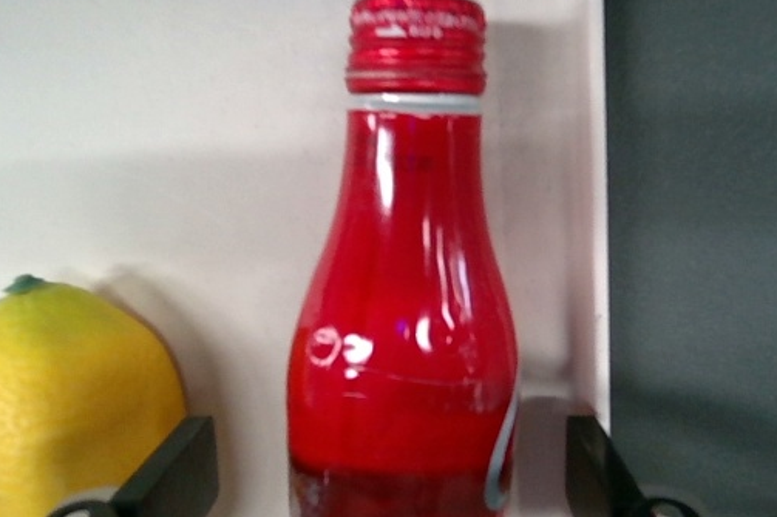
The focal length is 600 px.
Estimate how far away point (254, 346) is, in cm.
17.7
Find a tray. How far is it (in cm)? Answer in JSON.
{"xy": [153, 84], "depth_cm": 16.7}
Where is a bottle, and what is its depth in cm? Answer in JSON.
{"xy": [403, 315], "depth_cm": 12.0}
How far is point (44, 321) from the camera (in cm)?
15.1
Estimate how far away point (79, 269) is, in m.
0.182
